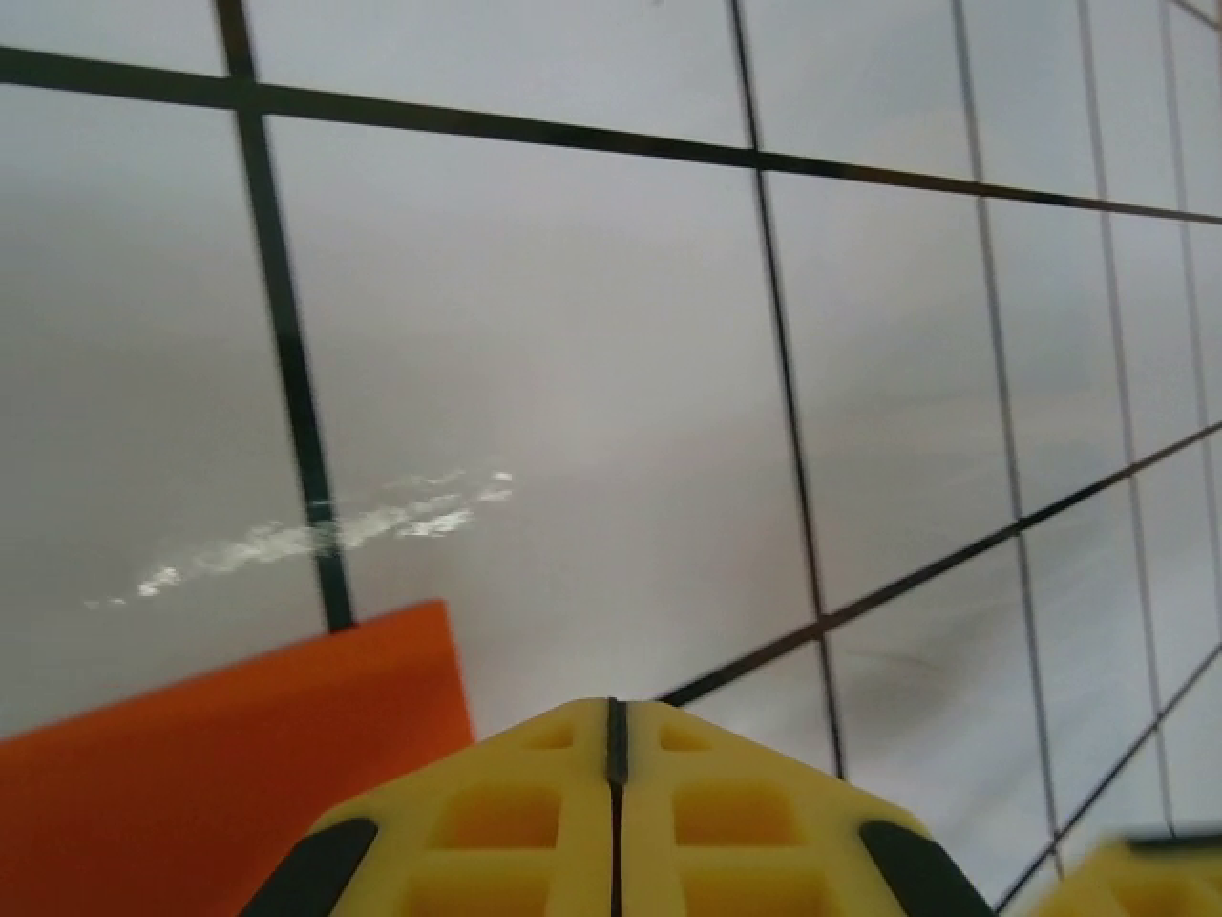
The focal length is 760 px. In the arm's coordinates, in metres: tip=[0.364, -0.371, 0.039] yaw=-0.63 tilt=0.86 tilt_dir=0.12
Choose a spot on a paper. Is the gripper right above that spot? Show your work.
Paper: at (212, 763)
Going straight down, the gripper lands at: (501, 699)
Error right in the picture ≈ -0.040 m
Error up in the picture ≈ -0.002 m
Picture right, in the arm's axes = (cos(yaw), sin(yaw)) = (cos(-0.63), sin(-0.63)) = (0.808, -0.589)
Picture up, in the arm's axes = (-sin(yaw), cos(yaw)) = (0.589, 0.808)
Move = error right × picture right + error up × picture up = -0.040 × (0.808, -0.589) + (-0.002) × (0.589, 0.808) = (-0.033, 0.022) m
Target = tip + move = (0.364, -0.371) + (-0.033, 0.022) = (0.331, -0.349) m
Distance to move = √((-0.033)² + 0.022²) = 0.040 m
Lined up (within 0.02 m)? 0.040 ≥ 0.02, so no
